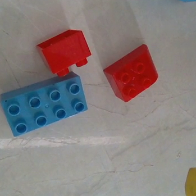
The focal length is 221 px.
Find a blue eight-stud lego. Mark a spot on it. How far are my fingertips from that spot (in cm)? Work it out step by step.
Where the fingertips would meet: pixel (91, 179), depth ~ 9.3 cm
Blue eight-stud lego: pixel (44, 103), depth ~ 17.3 cm
Forward = object depth - fingertip depth = 17.3 - 9.3 = 8.0 cm
Right of the fingertips ~ -3.6 cm
Down from the fingertips ~ -2.9 cm
Total distance = sqrt(forward**2 + right**2 + down**2) = sqrt(8.0**2 + (-3.6)**2 + (-2.9)**2) = 9.2 cm
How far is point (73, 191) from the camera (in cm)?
23.2
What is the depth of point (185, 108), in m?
0.254
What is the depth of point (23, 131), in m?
0.168
